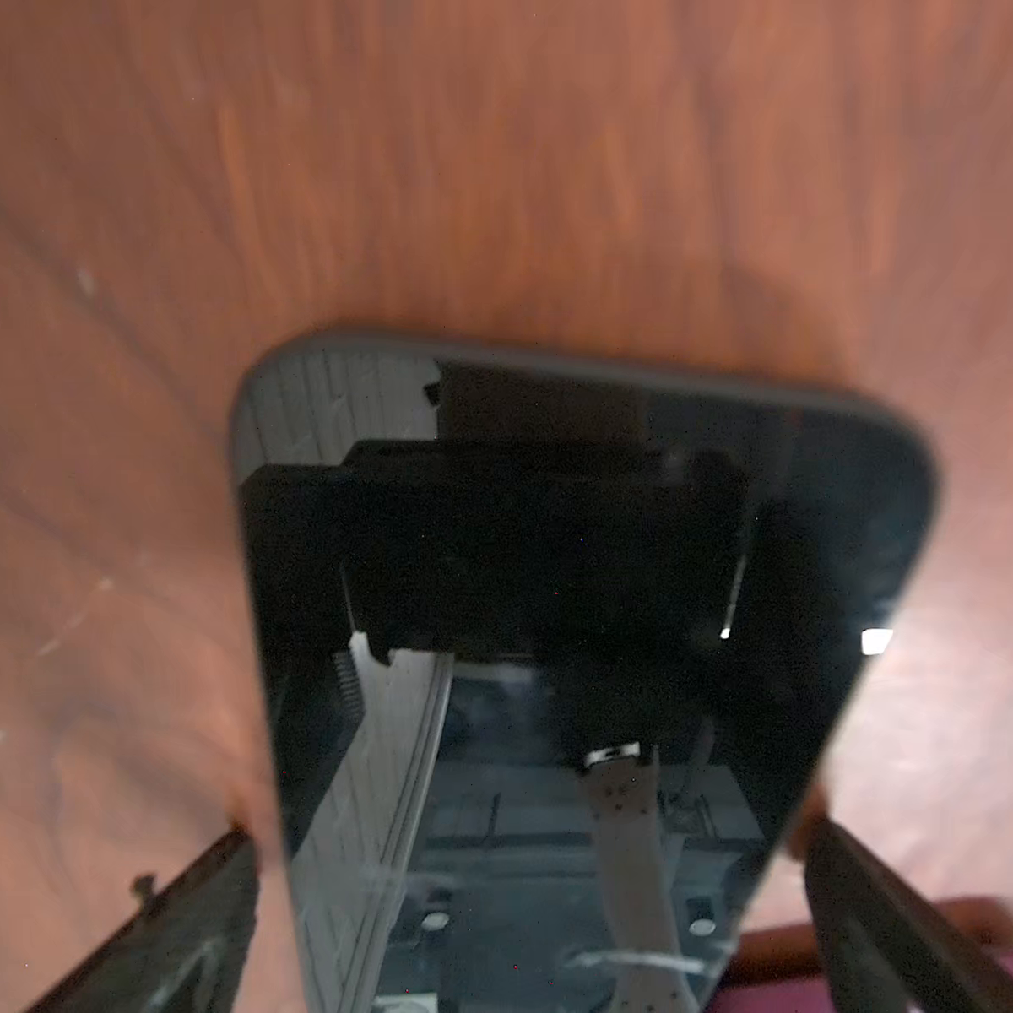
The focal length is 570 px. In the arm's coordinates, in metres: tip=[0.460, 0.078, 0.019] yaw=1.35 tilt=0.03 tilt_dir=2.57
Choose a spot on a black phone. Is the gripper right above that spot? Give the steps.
Black phone: pixel (572, 543)
Where the gripper would land: (537, 841)
Gap right in the picture: about 0.005 m
Gap up in the picture: about 0.053 m
Picture right, in the arm's axes = (cos(yaw), sin(yaw)) = (cos(1.35), sin(1.35)) = (0.219, 0.976)
Picture up, in the arm's axes = (-sin(yaw), cos(yaw)) = (-0.976, 0.219)
Move = gap right * picture right + gap up * picture up = 0.005 * (0.219, 0.976) + 0.053 * (-0.976, 0.219) = (-0.051, 0.016) m
Goal = tip + move = (0.460, 0.078) + (-0.051, 0.016) = (0.409, 0.094) m
Distance to move = sqrt((-0.051)^2 + 0.016^2) = 0.053 m
Lined up (within 0.02 m)? 0.053 >= 0.02, so no
